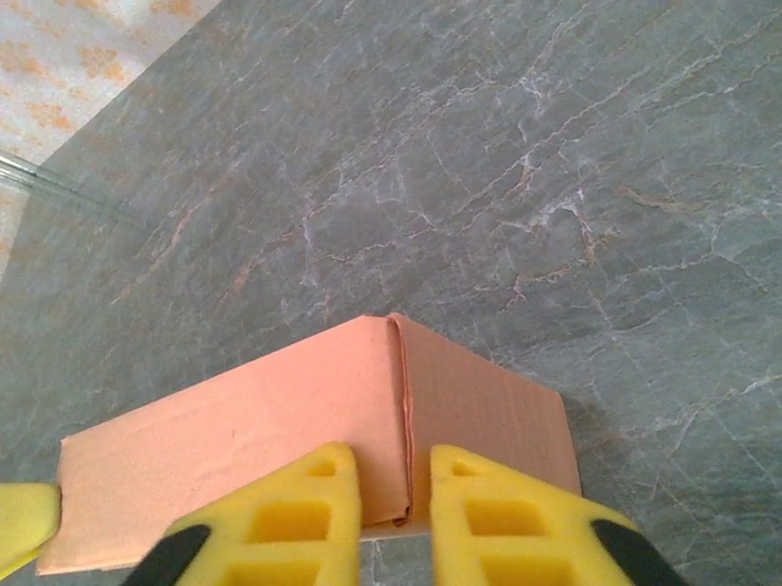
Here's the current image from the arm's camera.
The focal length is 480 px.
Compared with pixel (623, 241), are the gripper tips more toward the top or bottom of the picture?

bottom

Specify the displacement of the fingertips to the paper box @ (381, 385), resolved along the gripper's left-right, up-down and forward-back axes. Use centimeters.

left by 0.3 centimeters; up by 1.4 centimeters; forward by 0.8 centimeters

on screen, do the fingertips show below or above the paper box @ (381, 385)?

below

